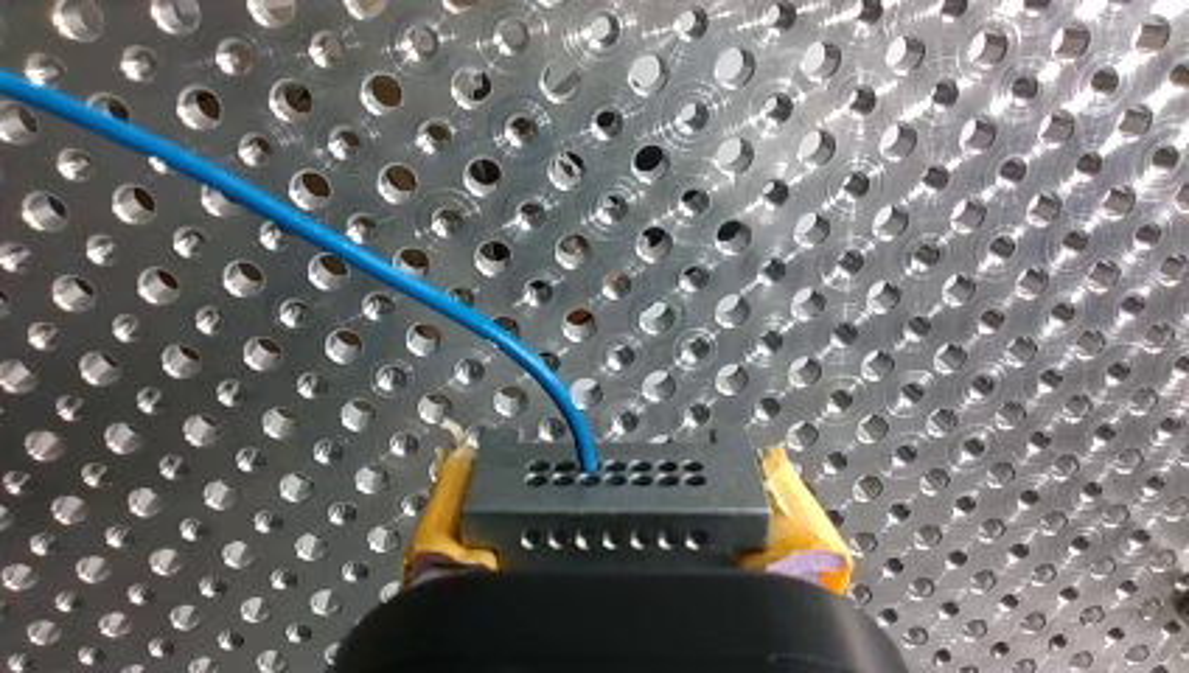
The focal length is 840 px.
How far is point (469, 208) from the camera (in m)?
0.203
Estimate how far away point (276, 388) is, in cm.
21.8
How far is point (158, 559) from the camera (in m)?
0.239
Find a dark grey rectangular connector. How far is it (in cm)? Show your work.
Position in the image: (666, 511)
Opposite edges: (466, 500), (764, 500)
Size in pixels = 764 - 466 = 298 px
True size ≈ 4.0 cm
Distance = focal length · true size / size in pixels = 840 · 4.0 / 298 = 11.3 cm
